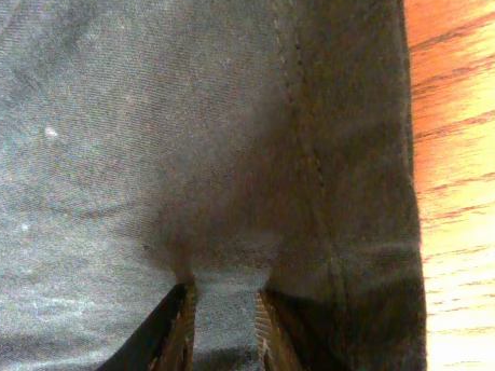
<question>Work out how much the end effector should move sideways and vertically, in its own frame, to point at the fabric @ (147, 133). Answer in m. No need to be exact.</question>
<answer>Shift 0.02 m left and 0.05 m up.</answer>
